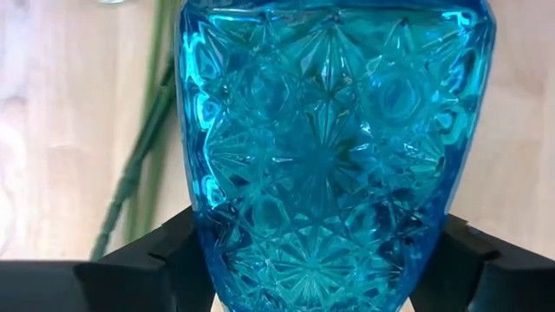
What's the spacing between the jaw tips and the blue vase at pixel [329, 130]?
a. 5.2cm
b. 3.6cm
a
